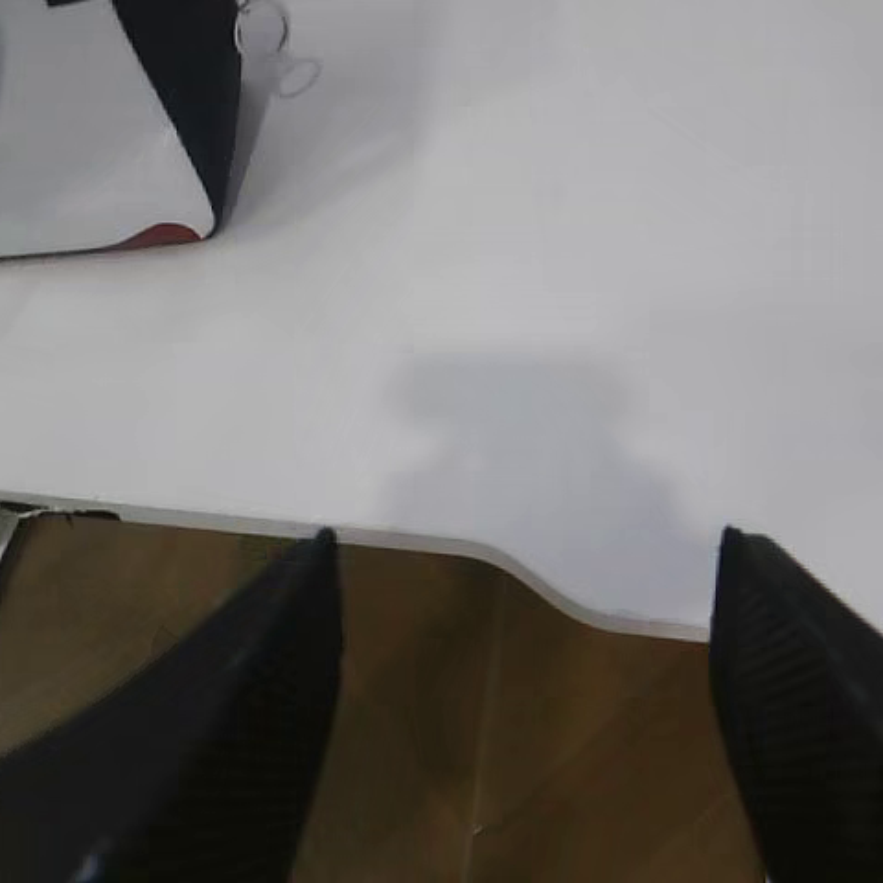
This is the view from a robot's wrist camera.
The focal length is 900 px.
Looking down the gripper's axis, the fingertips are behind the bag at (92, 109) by 12 in.
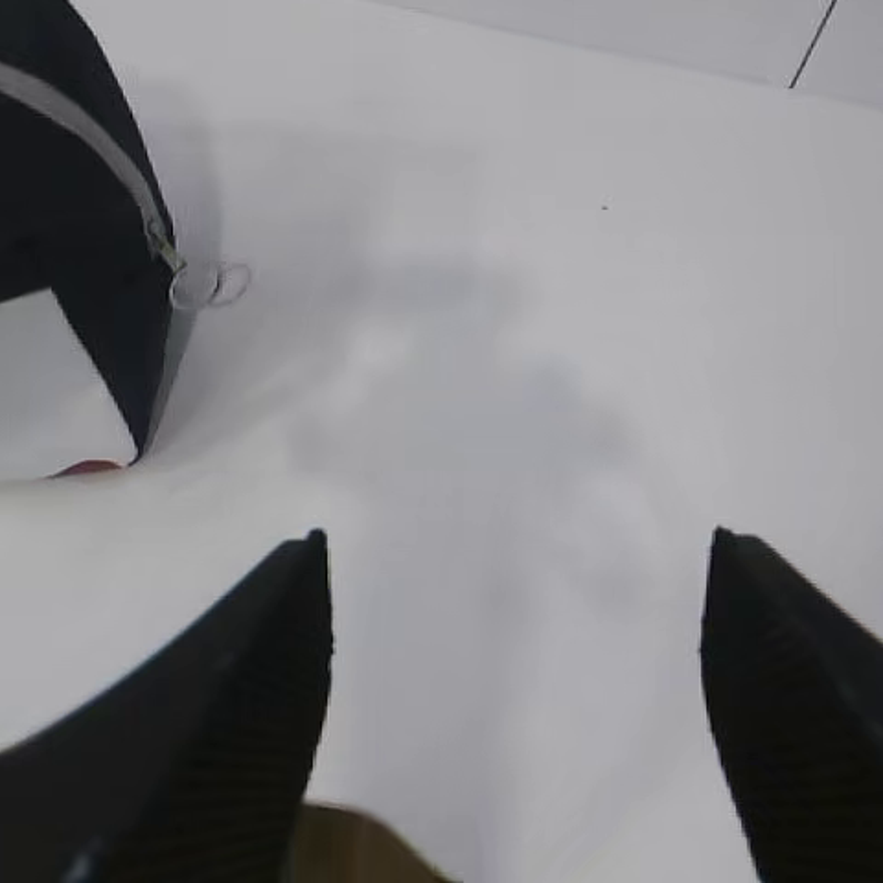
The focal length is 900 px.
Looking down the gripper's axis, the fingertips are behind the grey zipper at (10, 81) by 10 in.
